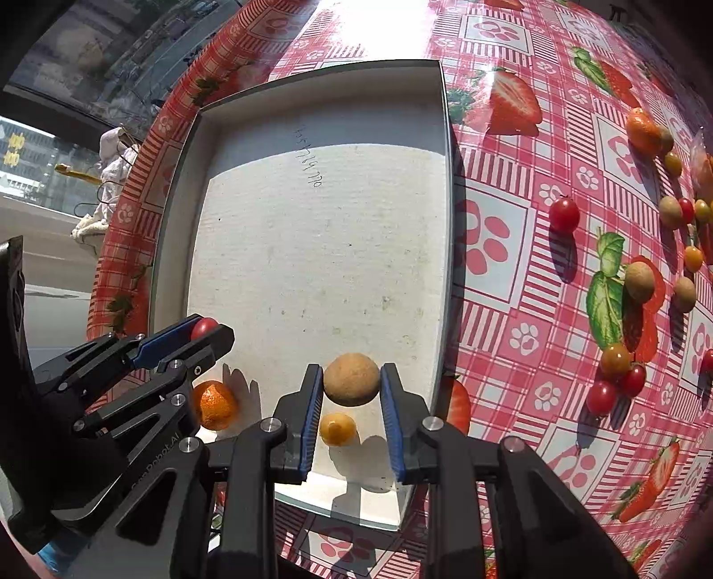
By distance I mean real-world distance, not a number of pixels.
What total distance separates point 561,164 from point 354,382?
7.56 inches

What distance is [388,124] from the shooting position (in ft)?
0.52

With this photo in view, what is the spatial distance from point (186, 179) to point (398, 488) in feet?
0.94

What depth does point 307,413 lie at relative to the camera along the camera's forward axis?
0.08 m

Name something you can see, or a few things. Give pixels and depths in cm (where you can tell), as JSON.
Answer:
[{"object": "loose fruits", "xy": [639, 282]}, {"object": "small yellow fruit", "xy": [338, 428], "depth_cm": 14.4}, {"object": "round tan fruit", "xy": [351, 379], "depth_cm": 10.8}, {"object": "table", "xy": [512, 177], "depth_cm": 13.9}]

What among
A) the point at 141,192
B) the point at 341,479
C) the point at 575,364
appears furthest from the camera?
the point at 141,192

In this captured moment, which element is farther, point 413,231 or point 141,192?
point 141,192

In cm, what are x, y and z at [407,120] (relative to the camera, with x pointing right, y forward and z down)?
(4.0, 15.6, -12.7)

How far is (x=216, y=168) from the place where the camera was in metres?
0.20

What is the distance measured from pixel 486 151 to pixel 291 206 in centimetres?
13.8

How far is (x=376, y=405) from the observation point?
0.15 metres

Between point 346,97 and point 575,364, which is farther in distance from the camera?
point 346,97

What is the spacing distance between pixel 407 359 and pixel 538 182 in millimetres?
142

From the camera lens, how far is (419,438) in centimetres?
7.3

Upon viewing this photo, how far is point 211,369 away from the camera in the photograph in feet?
0.63

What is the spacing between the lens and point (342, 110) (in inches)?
6.68

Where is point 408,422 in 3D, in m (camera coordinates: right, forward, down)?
(0.019, 0.080, 0.037)

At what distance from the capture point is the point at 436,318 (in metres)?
0.15
